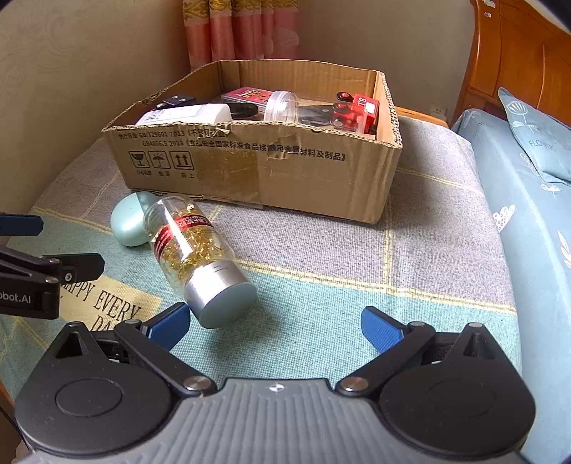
### Let me know the depth of the cardboard box at (x=256, y=167). Measure in cm.
18.9 cm

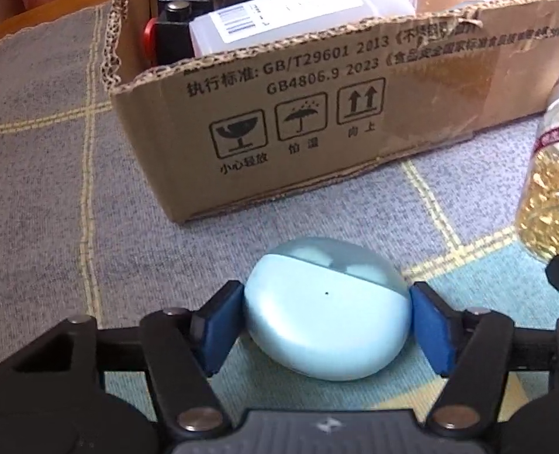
### Let me know the depth of the open box at (x=362, y=110). Measure in cm.
16.3 cm

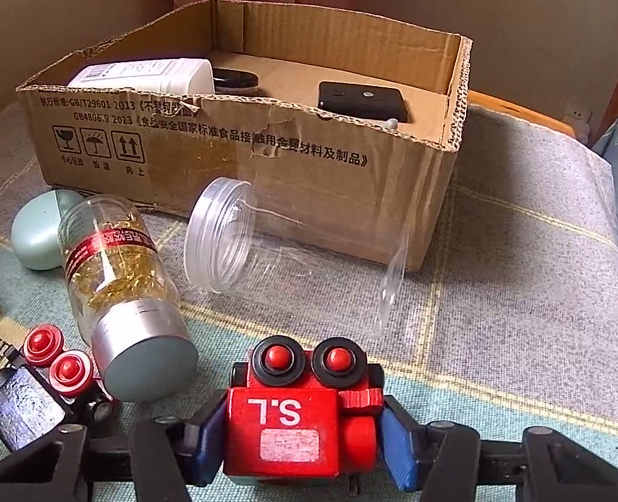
### Let me know the depth of the red toy block at (x=283, y=437). Measure in cm.
11.3 cm

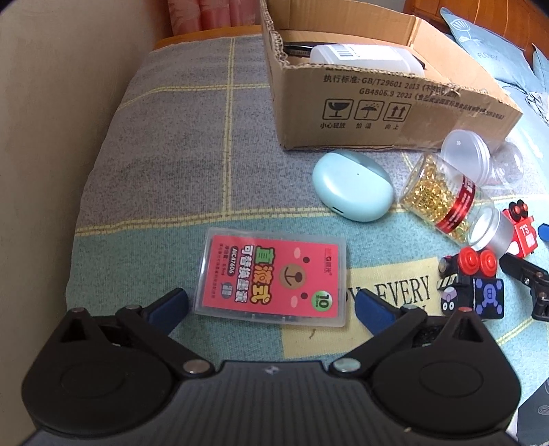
### Let me know the depth of the pink card case at (x=272, y=280). Measure in cm.
14.4 cm

